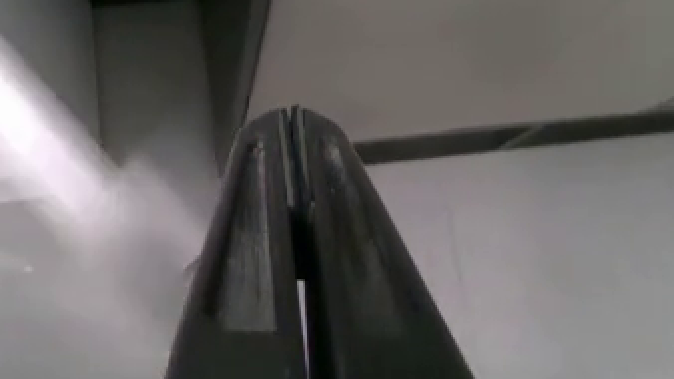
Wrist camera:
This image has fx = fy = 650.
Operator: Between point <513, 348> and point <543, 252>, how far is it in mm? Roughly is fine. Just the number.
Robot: 165
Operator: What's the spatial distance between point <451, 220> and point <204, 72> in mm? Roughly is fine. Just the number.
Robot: 474
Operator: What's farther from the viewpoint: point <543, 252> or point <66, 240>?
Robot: point <543, 252>
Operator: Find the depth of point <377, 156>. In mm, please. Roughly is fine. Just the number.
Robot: 1053
